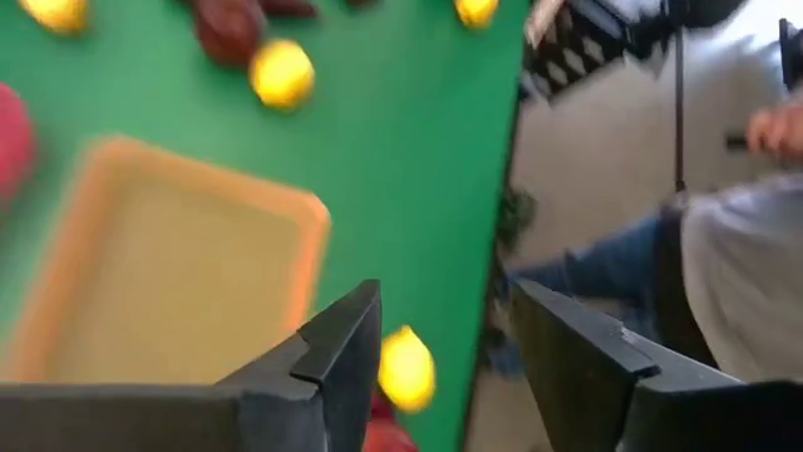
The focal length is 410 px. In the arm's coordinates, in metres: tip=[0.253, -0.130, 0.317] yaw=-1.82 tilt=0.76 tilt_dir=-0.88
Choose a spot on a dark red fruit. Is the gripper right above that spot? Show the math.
Dark red fruit: at (230, 19)
Going straight down, the gripper lands at: (252, 321)
Error right in the picture ≈ -0.052 m
Error up in the picture ≈ 0.265 m
Picture right, in the arm's axes = (cos(yaw), sin(yaw)) = (cos(-1.82), sin(-1.82)) = (-0.247, -0.969)
Picture up, in the arm's axes = (-sin(yaw), cos(yaw)) = (0.969, -0.247)
Move = error right × picture right + error up × picture up = -0.052 × (-0.247, -0.969) + 0.265 × (0.969, -0.247) = (0.270, -0.015) m
Goal = tip + move = (0.253, -0.130) + (0.270, -0.015) = (0.523, -0.145) m
Distance to move = √(0.270² + (-0.015)²) = 0.270 m
Lined up (within 0.02 m)? 0.270 ≥ 0.02, so no
